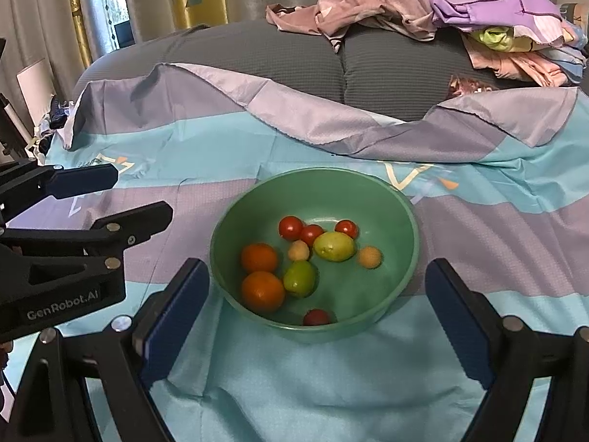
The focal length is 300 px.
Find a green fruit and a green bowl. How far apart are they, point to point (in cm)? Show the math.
Green fruit: at (333, 246), depth ≈ 32.7 cm
Green bowl: at (355, 294), depth ≈ 30.8 cm
Gap in the image plane ≈ 5.6 cm
Depth gap = 32.7 − 30.8 = 1.9 cm
Total distance = √(gap in the image plane² + depth gap²) = √(5.6² + 1.9²) = 5.9 cm
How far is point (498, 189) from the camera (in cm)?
43.0
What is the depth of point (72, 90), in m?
0.975
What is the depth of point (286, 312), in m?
0.293
